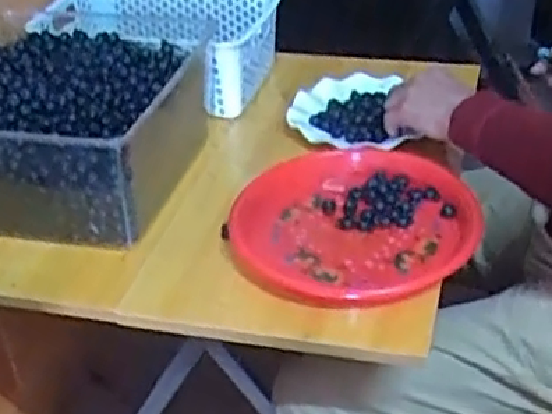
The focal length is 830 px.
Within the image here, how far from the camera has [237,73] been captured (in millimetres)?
1048

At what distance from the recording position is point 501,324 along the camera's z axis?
2.804 feet

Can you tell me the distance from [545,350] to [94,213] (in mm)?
482

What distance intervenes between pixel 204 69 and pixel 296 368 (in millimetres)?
384

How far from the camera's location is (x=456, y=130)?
33.19 inches

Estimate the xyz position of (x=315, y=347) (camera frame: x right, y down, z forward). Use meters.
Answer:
(0.036, 0.128, 0.752)

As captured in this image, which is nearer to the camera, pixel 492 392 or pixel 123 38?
pixel 492 392

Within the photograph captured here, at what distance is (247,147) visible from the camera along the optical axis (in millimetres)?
1113

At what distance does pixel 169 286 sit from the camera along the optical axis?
0.854m

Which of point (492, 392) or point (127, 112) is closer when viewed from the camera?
point (492, 392)

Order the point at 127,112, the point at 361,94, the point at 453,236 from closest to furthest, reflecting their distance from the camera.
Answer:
the point at 453,236 < the point at 127,112 < the point at 361,94

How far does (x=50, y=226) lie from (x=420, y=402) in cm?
43.5

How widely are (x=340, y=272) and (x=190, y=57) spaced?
0.349 m

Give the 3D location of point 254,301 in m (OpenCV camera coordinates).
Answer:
(-0.021, 0.094, 0.823)

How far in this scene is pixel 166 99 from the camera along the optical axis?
983 millimetres

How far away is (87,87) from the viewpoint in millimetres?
980

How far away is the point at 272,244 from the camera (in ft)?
2.783

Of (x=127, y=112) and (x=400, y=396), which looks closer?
(x=400, y=396)

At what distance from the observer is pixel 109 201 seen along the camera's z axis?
0.843 metres

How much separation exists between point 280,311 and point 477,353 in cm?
21.1

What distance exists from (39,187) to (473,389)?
493 mm

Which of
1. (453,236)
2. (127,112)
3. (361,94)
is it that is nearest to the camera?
(453,236)

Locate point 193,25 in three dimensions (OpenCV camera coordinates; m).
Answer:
(-0.119, -0.260, 1.201)
